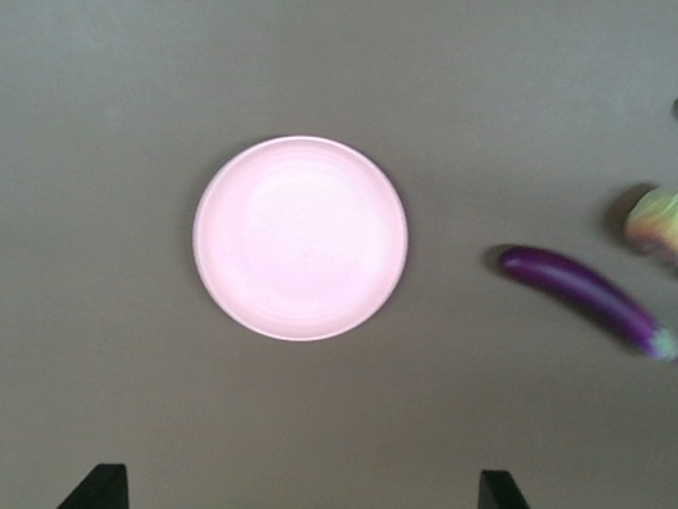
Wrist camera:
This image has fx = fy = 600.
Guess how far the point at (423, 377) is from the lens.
0.635 m
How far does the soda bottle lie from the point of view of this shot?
Not visible
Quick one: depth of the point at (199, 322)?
0.604 m
